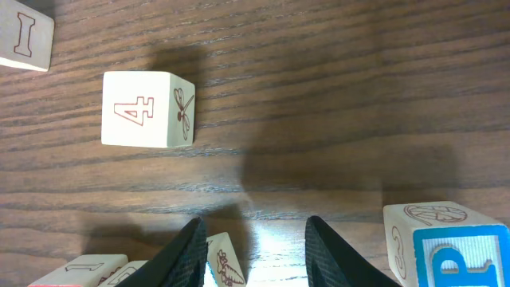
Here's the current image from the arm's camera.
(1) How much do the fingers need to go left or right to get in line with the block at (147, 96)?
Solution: 42 millimetres to the left.
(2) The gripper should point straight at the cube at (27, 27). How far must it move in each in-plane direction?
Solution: 115 millimetres to the left, 70 millimetres up.
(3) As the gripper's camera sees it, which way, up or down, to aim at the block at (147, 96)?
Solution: Up.
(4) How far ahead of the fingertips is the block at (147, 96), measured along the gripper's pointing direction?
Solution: About 29 millimetres.
